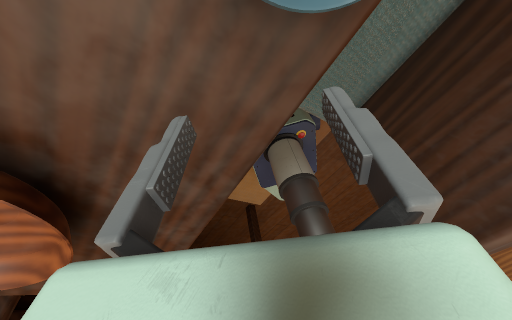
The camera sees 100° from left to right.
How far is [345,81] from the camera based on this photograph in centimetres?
61.3

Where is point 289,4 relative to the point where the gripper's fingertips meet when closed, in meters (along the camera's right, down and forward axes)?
(0.023, -0.077, 0.013)

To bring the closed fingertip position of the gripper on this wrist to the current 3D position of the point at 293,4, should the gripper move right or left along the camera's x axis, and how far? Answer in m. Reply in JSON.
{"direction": "right", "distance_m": 0.026}

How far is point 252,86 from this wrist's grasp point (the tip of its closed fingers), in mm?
115

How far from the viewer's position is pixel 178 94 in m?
0.226

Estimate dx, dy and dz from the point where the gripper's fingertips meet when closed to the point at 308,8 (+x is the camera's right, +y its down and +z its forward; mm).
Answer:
(37, -76, 16)

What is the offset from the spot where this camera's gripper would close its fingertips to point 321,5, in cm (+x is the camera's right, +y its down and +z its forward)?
(4.6, -7.9, 1.7)

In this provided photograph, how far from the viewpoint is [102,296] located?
0.133 ft

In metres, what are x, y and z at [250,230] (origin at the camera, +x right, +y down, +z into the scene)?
(-0.041, 0.527, 1.603)

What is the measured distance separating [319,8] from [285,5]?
2.5 cm

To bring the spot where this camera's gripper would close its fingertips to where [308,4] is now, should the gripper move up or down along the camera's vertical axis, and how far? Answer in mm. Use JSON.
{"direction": "up", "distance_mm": 79}

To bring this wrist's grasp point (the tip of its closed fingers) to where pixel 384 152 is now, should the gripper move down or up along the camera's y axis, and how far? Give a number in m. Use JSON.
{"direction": "down", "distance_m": 0.026}

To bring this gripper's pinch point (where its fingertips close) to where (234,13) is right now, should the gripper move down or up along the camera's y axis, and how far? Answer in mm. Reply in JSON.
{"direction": "up", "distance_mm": 98}

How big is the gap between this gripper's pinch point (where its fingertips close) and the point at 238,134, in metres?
0.147

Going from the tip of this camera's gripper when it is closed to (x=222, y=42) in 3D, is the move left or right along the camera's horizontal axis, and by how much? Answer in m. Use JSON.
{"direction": "left", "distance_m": 0.030}

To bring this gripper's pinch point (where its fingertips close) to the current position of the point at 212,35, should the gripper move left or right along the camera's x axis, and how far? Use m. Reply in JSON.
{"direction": "left", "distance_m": 0.039}

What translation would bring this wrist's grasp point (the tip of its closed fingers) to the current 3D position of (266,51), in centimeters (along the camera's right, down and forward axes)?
(1.1, -7.9, 8.0)

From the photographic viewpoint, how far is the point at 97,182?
292 mm
